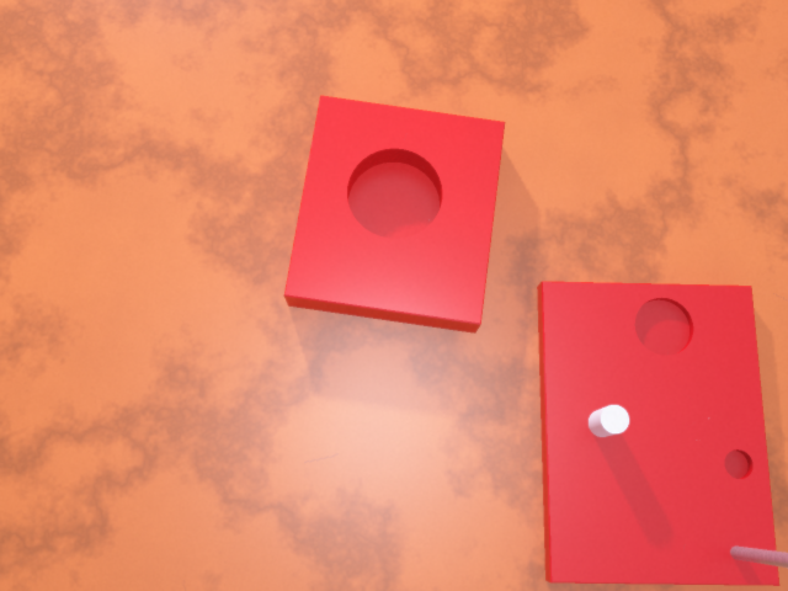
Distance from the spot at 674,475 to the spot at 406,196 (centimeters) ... 15.2 centimeters
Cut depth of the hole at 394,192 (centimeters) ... 1.4 centimeters
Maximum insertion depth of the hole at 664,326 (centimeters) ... 0.4 centimeters
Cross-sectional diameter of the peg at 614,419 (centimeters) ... 1.0 centimeters
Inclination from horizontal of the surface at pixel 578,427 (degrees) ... 0 deg
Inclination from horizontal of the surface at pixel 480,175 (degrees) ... 0 deg
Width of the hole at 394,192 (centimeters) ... 3.8 centimeters
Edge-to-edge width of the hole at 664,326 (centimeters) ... 2.3 centimeters
